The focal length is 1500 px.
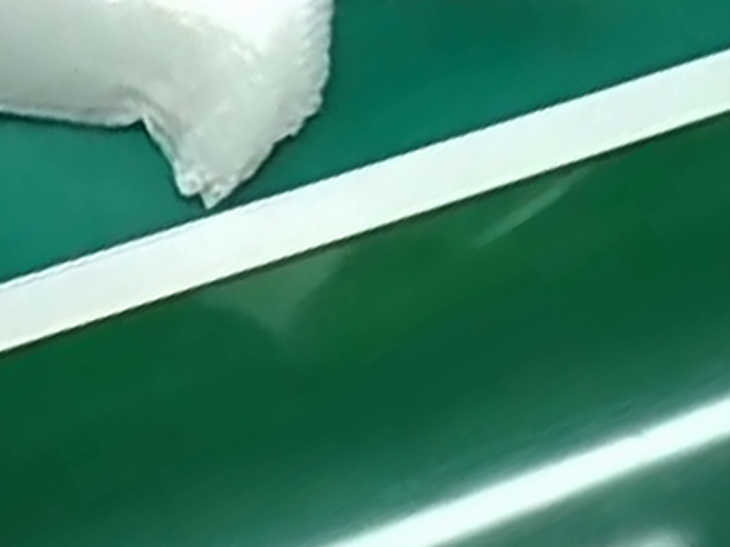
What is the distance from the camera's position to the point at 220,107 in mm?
796

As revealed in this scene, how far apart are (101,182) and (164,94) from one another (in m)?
0.142

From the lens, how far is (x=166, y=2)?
30.40 inches

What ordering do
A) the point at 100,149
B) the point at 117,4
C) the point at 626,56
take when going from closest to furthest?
1. the point at 117,4
2. the point at 100,149
3. the point at 626,56

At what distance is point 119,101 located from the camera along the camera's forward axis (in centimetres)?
83.5

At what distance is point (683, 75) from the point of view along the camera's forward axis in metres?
1.073

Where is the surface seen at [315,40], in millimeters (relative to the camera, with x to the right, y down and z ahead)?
(-27, -127, 815)

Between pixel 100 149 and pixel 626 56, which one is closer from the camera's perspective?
pixel 100 149

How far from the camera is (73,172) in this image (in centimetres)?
93.6

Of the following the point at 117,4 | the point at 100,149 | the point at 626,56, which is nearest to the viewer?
the point at 117,4

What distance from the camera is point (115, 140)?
36.29 inches

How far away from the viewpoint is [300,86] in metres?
0.821

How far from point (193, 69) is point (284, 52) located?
5.0 cm

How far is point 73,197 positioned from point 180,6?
21.6 cm

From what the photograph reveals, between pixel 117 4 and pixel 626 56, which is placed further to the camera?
pixel 626 56

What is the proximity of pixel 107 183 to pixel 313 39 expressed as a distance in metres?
0.198

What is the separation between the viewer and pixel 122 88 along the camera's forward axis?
825 millimetres

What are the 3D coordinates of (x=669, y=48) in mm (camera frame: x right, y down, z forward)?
(208, -155, 1051)

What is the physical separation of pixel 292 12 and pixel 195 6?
5.1 centimetres

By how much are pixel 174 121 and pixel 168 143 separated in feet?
0.071

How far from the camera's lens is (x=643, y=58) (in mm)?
1052

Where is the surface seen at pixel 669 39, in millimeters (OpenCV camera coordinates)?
(208, -161, 1049)
